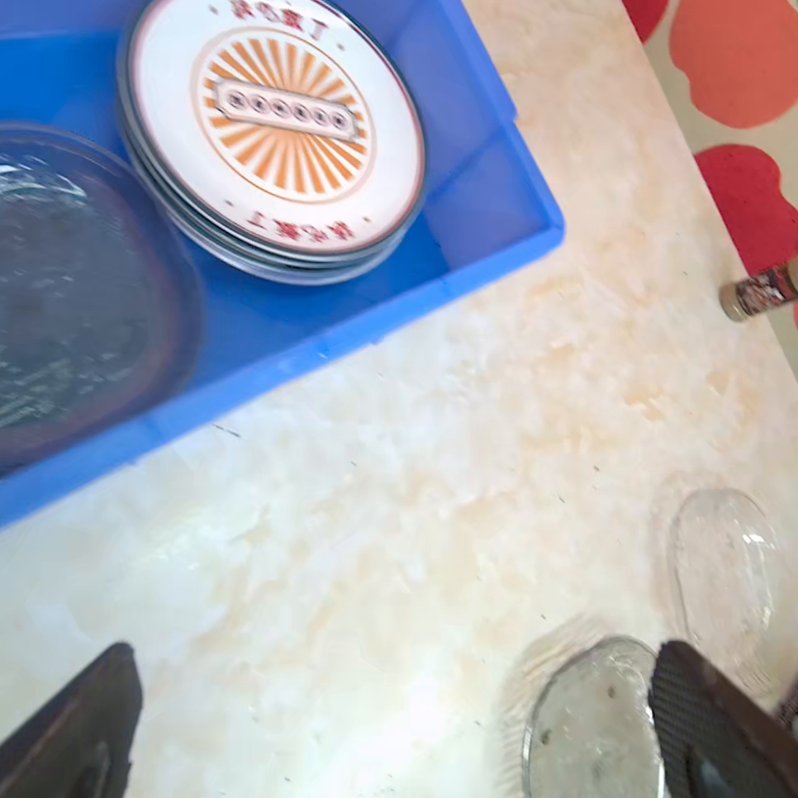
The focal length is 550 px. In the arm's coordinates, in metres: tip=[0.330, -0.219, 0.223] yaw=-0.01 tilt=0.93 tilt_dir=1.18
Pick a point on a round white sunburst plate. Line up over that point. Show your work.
Round white sunburst plate: at (270, 104)
Spot straight below the gripper: (195, 615)
Error right in the picture ~ 0.003 m
Error up in the picture ~ 0.261 m
Picture right, in the arm's axes = (cos(yaw), sin(yaw)) = (cos(-0.01), sin(-0.01)) = (1.000, -0.010)
Picture up, in the arm's axes = (-sin(yaw), cos(yaw)) = (0.010, 1.000)
Move = error right * picture right + error up * picture up = 0.003 * (1.000, -0.010) + 0.261 * (0.010, 1.000) = (0.006, 0.261) m
Goal = tip + move = (0.330, -0.219) + (0.006, 0.261) = (0.336, 0.042) m
Length of the move = sqrt(0.006**2 + 0.261**2) = 0.261 m
Already lined up (within 0.02 m)? 0.261 >= 0.02, so no
